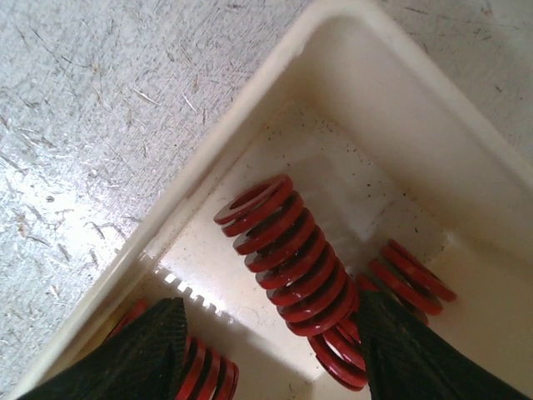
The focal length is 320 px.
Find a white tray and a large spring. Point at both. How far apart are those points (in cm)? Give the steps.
White tray: pixel (387, 153), depth: about 10.5 cm
Large spring: pixel (291, 258), depth: about 10.8 cm
Difference across the image: about 4.6 cm
Depth difference = 10.8 - 10.5 = 0.3 cm
Distance = sqrt(difference across the image^2 + depth difference^2) = sqrt(4.6^2 + 0.3^2) = 4.6 cm
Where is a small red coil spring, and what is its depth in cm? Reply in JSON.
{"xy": [210, 377], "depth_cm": 12.3}
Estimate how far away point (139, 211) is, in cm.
12.8
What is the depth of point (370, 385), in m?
0.086
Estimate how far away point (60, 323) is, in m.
0.134
